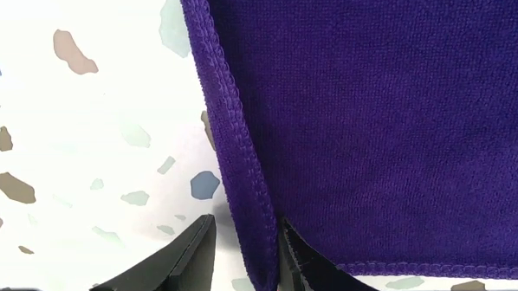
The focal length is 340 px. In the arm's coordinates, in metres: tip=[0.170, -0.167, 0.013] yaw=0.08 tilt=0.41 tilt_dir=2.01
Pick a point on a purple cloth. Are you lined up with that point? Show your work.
Purple cloth: at (366, 82)
Spot straight below the gripper: (243, 223)
Gap right in the image ≈ 0.043 m
Gap up in the image ≈ 0.064 m
Image right, in the arm's axes = (cos(yaw), sin(yaw)) = (cos(0.08), sin(0.08)) = (0.997, 0.080)
Image up, in the arm's axes = (-sin(yaw), cos(yaw)) = (-0.080, 0.997)
Move = gap right · image right + gap up · image up = 0.043 · (0.997, 0.080) + 0.064 · (-0.080, 0.997) = (0.038, 0.067) m
New position = tip + move = (0.170, -0.167) + (0.038, 0.067) = (0.208, -0.100) m
Length of the move = √(0.038² + 0.067²) = 0.077 m
Lined up (within 0.02 m)? 0.077 ≥ 0.02, so no
